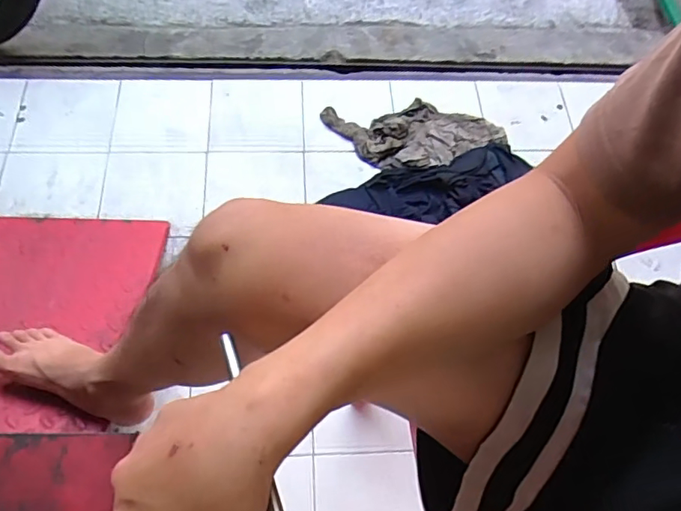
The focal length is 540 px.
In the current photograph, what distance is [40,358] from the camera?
2.279 ft

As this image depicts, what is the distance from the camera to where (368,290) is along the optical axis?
298mm

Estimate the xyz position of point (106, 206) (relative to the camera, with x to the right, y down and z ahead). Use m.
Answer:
(-0.454, -0.095, 1.026)

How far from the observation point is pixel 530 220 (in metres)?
0.318

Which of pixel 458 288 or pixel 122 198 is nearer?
pixel 458 288

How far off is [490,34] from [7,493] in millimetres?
1376

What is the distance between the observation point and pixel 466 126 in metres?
1.149

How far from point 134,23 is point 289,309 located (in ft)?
4.180

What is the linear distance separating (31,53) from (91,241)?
58.5cm

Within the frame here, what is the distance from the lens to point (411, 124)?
44.70 inches

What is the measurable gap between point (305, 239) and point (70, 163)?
0.902m

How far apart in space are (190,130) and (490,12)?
86.9 cm

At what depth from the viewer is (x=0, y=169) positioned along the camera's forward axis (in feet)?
3.422

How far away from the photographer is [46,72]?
3.844 feet

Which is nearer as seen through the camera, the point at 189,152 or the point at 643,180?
the point at 643,180

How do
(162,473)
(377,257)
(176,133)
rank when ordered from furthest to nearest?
1. (176,133)
2. (377,257)
3. (162,473)

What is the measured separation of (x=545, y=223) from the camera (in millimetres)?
316

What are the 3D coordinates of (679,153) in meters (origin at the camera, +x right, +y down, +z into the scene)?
(0.173, -0.052, 0.280)

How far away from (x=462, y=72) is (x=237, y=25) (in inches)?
22.46

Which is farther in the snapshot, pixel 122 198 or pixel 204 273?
pixel 122 198

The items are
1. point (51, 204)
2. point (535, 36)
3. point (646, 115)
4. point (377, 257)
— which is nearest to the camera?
point (646, 115)

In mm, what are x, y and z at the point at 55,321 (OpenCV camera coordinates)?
(-442, 103, 815)

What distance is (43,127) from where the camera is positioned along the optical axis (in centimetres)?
111.0
